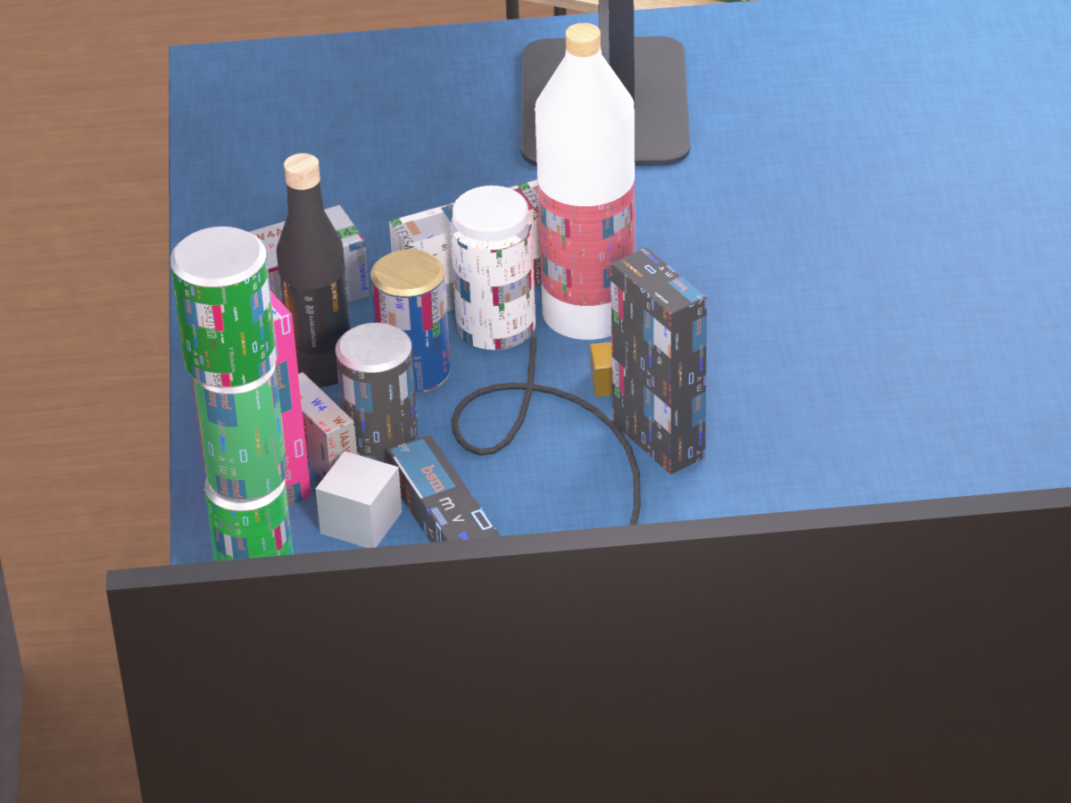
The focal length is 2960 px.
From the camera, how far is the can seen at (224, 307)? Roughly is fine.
Estimated at 7 feet.

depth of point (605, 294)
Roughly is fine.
It's about 9 feet away.

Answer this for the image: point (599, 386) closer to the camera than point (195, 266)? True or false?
False

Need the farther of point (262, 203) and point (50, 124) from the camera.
My answer is point (50, 124).

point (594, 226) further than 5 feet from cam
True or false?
True

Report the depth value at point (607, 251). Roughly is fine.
Depth: 9 feet.

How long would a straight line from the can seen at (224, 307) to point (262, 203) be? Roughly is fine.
Estimated: 2 feet.

